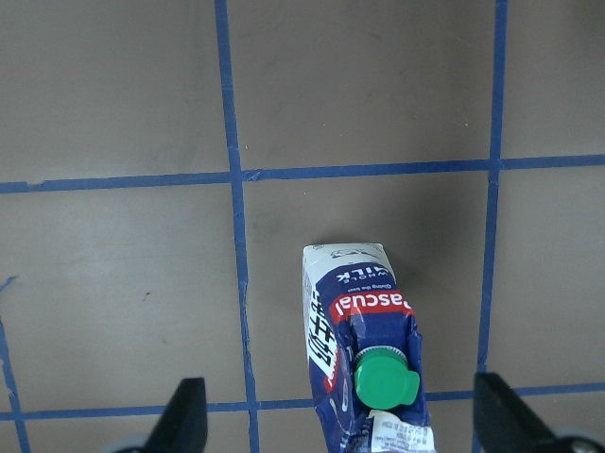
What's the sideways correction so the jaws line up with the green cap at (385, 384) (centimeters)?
3.1 centimeters to the right
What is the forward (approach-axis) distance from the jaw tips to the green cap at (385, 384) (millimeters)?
approximately 73 millimeters
